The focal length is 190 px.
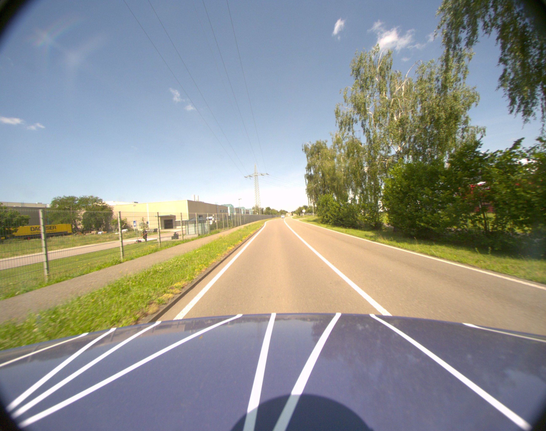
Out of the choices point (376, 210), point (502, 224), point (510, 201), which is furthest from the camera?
point (376, 210)

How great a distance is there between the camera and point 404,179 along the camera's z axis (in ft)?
34.4

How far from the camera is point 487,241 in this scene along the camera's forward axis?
293 inches

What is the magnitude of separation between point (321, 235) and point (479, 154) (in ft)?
29.8

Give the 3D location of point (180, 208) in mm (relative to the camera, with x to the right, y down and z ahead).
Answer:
(-34619, -3271, 71121)

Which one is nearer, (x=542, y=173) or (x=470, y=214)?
(x=542, y=173)

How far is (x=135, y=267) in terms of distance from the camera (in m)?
6.91

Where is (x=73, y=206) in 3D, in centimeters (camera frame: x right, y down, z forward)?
(-6452, -370, 6164)

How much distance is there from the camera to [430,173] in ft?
28.1

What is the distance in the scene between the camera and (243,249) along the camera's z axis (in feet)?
31.8

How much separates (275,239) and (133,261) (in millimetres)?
7944

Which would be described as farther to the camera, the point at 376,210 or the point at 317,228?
the point at 317,228

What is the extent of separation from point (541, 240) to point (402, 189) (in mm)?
5365

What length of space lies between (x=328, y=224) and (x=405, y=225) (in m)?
15.6

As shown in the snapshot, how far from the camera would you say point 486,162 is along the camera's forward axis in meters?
7.05

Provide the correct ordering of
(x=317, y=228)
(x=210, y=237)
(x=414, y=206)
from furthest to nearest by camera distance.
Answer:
(x=317, y=228), (x=210, y=237), (x=414, y=206)

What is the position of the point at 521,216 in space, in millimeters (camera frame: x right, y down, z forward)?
(6679, -25, 5183)

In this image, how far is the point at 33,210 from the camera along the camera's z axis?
201 ft

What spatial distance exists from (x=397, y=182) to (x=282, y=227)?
629 inches

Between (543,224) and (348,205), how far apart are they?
48.2 feet

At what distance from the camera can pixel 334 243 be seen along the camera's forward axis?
10657 millimetres

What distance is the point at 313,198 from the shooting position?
3327 centimetres
